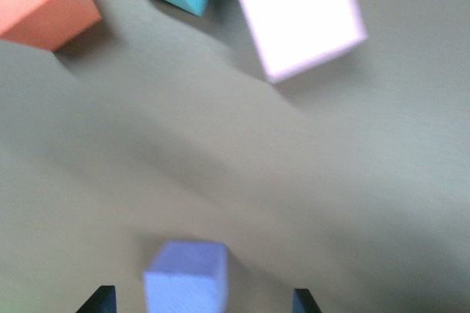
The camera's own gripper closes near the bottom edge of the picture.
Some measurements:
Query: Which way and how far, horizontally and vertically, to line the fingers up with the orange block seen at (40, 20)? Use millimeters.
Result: Left 126 mm, then up 182 mm.
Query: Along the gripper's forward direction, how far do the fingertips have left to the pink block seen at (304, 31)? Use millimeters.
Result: Approximately 32 mm.
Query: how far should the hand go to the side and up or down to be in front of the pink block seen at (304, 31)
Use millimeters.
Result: Right 59 mm, then up 156 mm.
